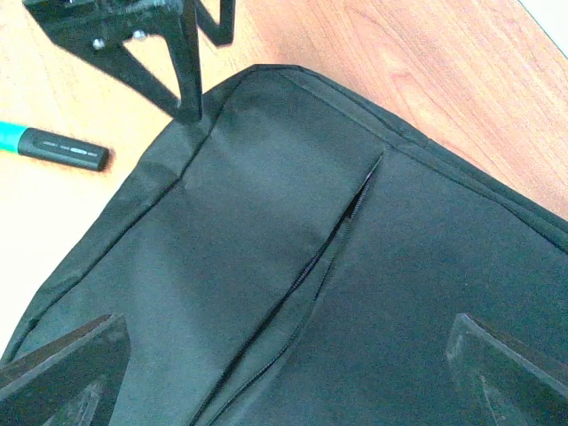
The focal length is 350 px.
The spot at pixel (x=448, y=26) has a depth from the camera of 0.402 m.
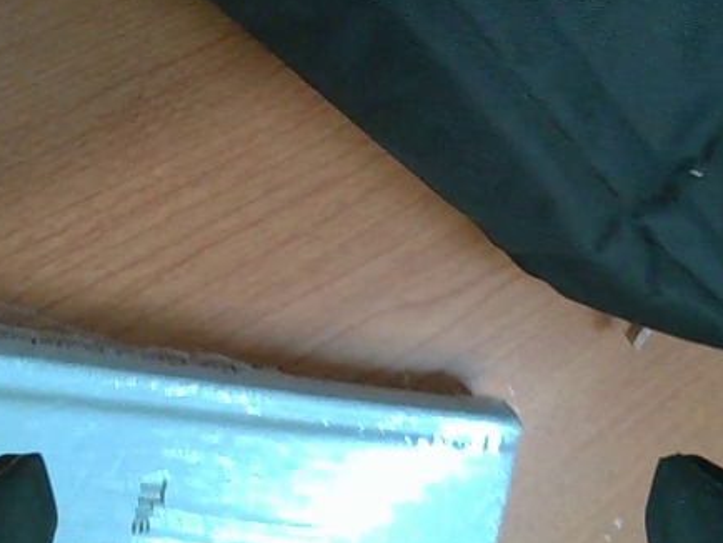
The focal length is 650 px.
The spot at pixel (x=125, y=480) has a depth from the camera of 0.142 m.
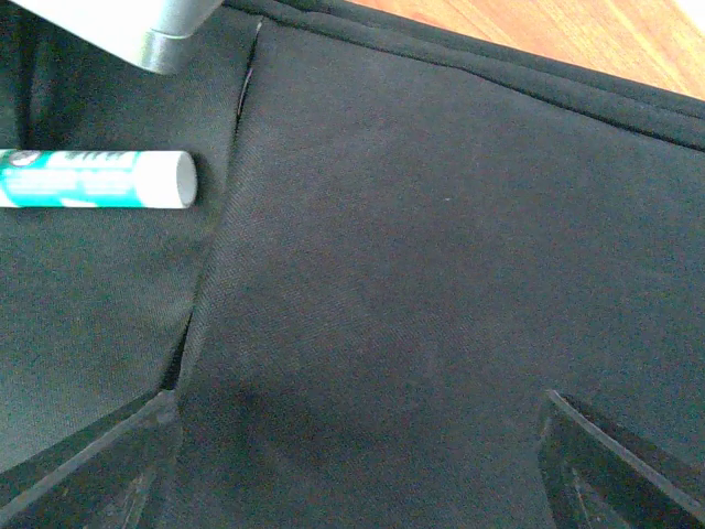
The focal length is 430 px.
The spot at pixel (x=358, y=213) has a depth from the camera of 0.138 m.
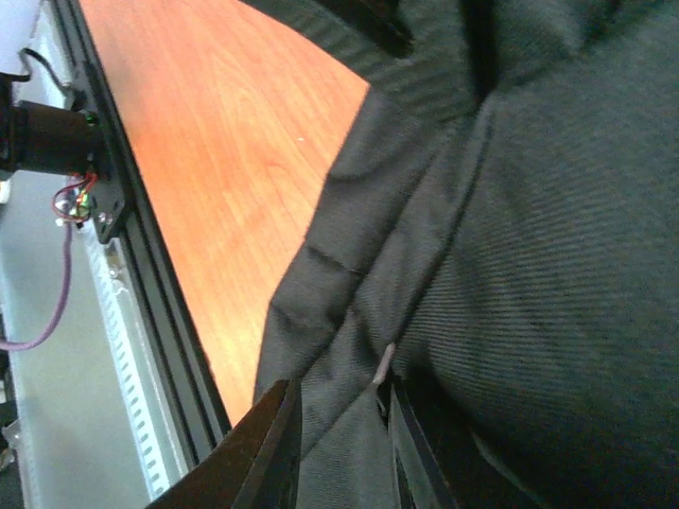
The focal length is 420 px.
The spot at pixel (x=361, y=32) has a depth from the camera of 0.077 m.
